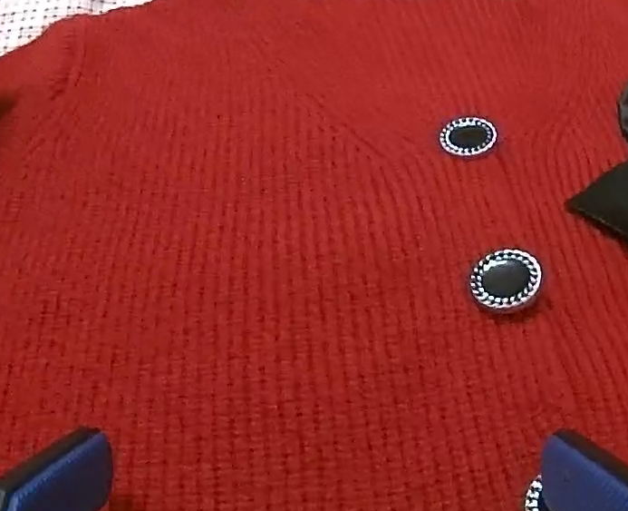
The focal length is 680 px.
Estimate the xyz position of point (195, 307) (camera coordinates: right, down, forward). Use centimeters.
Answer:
(-3.5, 1.5, 20.0)

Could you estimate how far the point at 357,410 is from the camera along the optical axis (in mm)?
175

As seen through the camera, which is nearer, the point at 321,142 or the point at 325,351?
the point at 325,351

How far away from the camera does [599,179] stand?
0.23m

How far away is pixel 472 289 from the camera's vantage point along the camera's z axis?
0.20 meters

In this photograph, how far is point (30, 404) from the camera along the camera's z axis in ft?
0.60

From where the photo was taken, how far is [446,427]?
0.553ft

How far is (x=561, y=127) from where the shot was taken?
0.25 meters

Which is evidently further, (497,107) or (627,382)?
(497,107)

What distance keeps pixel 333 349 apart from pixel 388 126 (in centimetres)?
10.2

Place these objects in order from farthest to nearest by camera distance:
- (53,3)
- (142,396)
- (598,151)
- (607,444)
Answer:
(53,3), (598,151), (142,396), (607,444)

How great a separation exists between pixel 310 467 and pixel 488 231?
0.311 feet

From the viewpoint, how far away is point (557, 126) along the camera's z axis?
9.88 inches

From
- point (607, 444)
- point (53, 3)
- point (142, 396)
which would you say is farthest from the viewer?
point (53, 3)

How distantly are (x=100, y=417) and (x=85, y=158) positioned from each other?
11.5 cm

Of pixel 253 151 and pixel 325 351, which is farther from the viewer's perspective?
pixel 253 151

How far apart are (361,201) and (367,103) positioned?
55 millimetres

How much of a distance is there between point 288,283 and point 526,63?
160 mm

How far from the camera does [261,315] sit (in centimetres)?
19.8

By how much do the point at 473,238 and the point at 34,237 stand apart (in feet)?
0.49

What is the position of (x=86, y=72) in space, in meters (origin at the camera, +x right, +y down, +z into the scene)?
(-0.105, -0.085, 0.293)

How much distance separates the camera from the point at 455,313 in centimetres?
19.2

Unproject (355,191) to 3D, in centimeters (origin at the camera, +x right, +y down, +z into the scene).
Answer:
(1.4, -2.2, 23.2)
